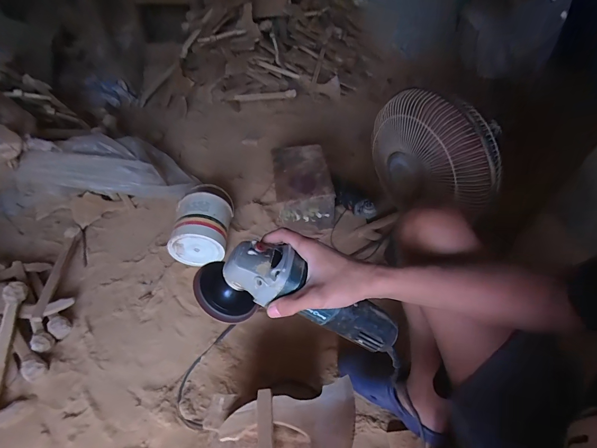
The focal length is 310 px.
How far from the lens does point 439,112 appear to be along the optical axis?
0.594 m

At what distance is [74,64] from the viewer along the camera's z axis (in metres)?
1.578

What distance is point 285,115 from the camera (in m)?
1.640

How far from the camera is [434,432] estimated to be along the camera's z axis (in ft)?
2.019

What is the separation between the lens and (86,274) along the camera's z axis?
1.038 m

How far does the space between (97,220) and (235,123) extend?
28.61 inches

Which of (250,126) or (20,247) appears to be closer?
(20,247)

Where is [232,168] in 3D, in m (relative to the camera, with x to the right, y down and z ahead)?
(-0.312, -0.262, 1.450)

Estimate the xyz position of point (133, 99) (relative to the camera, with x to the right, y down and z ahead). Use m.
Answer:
(-0.913, -0.685, 1.692)

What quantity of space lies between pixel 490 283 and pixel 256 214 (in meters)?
0.923

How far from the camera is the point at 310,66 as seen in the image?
5.355 ft

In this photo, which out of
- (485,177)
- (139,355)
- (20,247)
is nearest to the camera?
(485,177)

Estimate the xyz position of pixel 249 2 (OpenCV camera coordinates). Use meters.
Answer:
(-0.231, -1.033, 1.433)

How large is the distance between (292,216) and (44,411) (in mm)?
836

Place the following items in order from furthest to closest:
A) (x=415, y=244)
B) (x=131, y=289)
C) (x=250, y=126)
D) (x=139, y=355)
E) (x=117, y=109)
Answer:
1. (x=117, y=109)
2. (x=250, y=126)
3. (x=131, y=289)
4. (x=139, y=355)
5. (x=415, y=244)

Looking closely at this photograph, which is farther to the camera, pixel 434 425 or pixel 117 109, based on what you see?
pixel 117 109

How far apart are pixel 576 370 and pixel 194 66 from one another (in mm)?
1877

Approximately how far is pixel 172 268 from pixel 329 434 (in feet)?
2.393

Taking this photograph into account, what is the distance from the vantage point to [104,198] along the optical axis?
1.192 meters

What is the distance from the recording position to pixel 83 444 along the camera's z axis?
700mm

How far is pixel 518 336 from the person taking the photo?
385mm

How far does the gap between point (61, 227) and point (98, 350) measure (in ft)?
1.916
